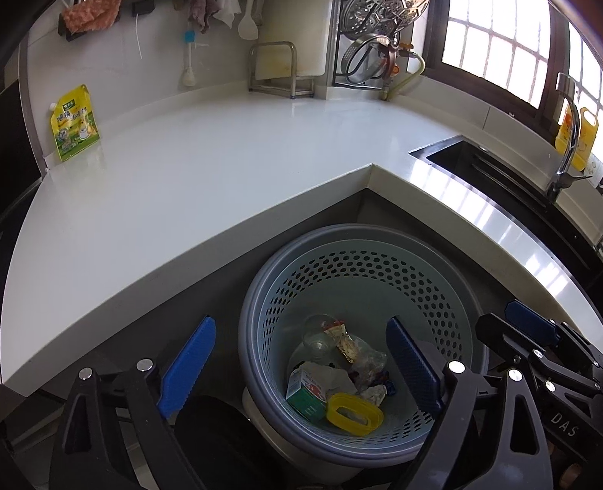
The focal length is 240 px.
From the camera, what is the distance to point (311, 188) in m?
0.219

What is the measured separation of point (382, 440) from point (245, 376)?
15.4 centimetres

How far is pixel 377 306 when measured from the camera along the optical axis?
36.5cm

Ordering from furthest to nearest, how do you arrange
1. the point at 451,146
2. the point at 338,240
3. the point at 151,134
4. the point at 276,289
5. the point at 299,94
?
the point at 299,94
the point at 451,146
the point at 151,134
the point at 338,240
the point at 276,289

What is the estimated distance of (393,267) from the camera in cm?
31.1

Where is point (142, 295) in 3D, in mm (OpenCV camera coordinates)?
(-118, 36, 142)

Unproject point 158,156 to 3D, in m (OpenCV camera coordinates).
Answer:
(-0.202, -0.128, 0.272)

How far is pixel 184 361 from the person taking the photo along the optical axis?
74 millimetres

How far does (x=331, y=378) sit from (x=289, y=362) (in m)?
0.081

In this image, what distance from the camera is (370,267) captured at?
1.067 ft

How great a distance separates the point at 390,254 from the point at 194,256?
242 millimetres

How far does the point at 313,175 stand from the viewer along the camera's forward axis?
23.8cm

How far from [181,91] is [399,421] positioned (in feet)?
2.850

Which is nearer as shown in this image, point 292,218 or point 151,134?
point 292,218

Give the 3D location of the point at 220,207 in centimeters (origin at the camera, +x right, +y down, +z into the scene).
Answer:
(-6.9, -3.3, 19.2)

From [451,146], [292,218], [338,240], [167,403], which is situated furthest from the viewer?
[451,146]

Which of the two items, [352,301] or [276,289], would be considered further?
[352,301]

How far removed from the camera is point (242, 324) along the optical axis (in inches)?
7.55

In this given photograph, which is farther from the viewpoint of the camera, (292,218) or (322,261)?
(322,261)

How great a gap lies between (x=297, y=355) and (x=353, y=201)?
284 mm

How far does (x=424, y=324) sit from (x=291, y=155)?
0.296 metres

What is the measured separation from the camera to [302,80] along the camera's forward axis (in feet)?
1.731

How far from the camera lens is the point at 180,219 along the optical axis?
0.179 m
